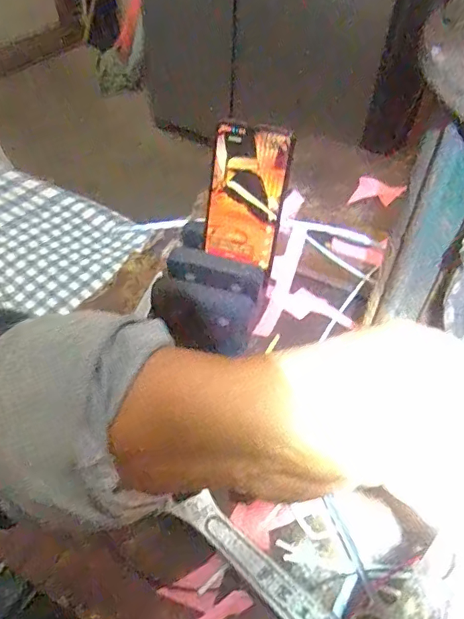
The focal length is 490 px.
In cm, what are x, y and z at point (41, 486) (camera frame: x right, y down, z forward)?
(-8.1, 7.5, 21.0)

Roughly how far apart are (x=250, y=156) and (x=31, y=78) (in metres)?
1.00

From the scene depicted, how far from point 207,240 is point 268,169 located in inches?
3.94

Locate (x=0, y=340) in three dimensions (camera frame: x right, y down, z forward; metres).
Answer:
(-0.113, 0.015, 0.242)

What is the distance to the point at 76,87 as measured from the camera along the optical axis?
1372 millimetres

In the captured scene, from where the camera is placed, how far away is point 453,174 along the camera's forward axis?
0.25m

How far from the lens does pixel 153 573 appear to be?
15.21 inches

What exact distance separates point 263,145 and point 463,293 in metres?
0.30

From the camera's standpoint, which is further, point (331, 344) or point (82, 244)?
point (82, 244)

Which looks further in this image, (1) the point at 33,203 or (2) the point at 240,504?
(1) the point at 33,203

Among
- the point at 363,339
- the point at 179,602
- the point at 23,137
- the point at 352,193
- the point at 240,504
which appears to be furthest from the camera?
the point at 23,137

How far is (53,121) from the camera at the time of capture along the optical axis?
141.6 cm

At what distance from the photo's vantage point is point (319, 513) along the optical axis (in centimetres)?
42.6

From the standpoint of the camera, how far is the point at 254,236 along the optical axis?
516mm

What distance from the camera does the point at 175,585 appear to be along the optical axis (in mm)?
382

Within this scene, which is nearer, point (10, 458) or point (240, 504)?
point (10, 458)

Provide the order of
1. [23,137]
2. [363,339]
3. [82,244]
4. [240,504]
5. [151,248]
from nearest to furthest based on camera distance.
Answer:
[363,339] → [240,504] → [151,248] → [82,244] → [23,137]

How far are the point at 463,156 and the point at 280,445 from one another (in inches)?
6.42

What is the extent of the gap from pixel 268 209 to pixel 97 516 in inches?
13.86

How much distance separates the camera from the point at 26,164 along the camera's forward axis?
1.43 m

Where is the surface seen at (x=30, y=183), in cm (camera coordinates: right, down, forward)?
(-43.4, -27.2, 106.5)

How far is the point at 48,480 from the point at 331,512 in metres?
0.29

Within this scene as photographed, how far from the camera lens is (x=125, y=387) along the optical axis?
21.8 cm
